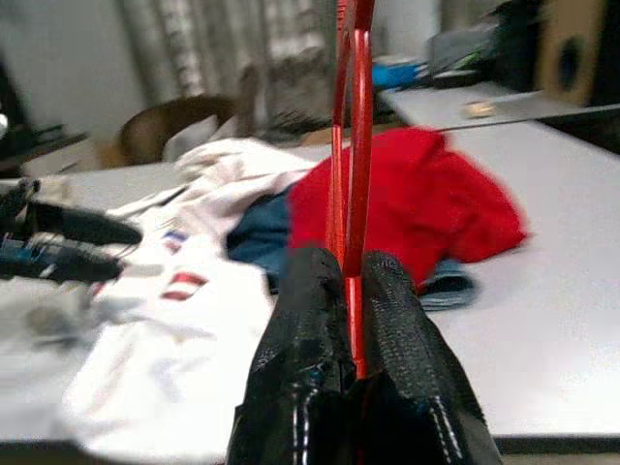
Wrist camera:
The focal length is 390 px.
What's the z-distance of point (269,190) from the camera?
It's about 0.450 m away.
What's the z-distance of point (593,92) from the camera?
It's about 0.807 m away.
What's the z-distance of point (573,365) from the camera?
It's about 0.248 m away.
